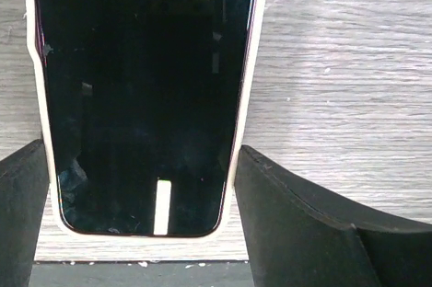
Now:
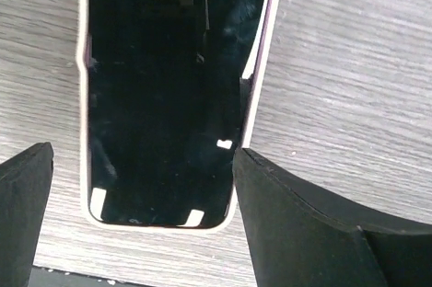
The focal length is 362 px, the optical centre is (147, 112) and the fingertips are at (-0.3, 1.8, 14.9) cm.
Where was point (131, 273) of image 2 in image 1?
[162, 250]
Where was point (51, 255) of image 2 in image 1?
[67, 246]
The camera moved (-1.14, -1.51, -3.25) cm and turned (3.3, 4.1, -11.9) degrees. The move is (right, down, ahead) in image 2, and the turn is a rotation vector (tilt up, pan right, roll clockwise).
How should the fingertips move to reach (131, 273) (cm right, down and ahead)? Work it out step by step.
Same point in image 1: (162, 250)
Lens distortion: small
Without the rotation = (162, 250) rotated by (-3.3, -4.1, 11.9) degrees = (105, 272)
Parallax in x = 105 - 131 = -26 px
Pixels from centre = 105 - 147 = -42 px
Depth = (focal length · move right - pixels from centre · move ahead) / parallax = (362 · (-1.14) - (-42) · (-3.25)) / (-26) = (-412.68 - 136.5) / (-26) = -549.18 / (-26) = 21.1 cm
Right of the camera = (x - centre x) · depth / focal length = (131 - 147) · 21.1 / 362 = -0.9 cm
Down from the camera = (y - centre y) · depth / focal length = (273 - 112) · 21.1 / 362 = 9.4 cm
Offset = (right, down, depth) - fingertips = (-0.9, 9.4, 21.1) - (-0.3, 1.8, 14.9) = (-0.6, 7.6, 6.2) cm
Between the fingers? no
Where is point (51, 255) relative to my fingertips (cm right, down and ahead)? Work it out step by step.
Same point in image 1: (67, 246)
Lens distortion: small
Without the rotation = (67, 246) rotated by (-3.3, -4.1, 11.9) degrees = (8, 250)
Parallax in x = 8 - 51 = -43 px
Pixels from centre = 8 - 147 = -139 px
Depth = (focal length · move right - pixels from centre · move ahead) / parallax = (362 · (-1.14) - (-139) · (-3.25)) / (-43) = (-412.68 - 451.75) / (-43) = -864.43 / (-43) = 20.1 cm
Right of the camera = (x - centre x) · depth / focal length = (51 - 147) · 20.1 / 362 = -5.3 cm
Down from the camera = (y - centre y) · depth / focal length = (255 - 112) · 20.1 / 362 = 7.9 cm
Offset = (right, down, depth) - fingertips = (-5.3, 7.9, 20.1) - (-0.3, 1.8, 14.9) = (-5.0, 6.1, 5.2) cm
Between the fingers? no
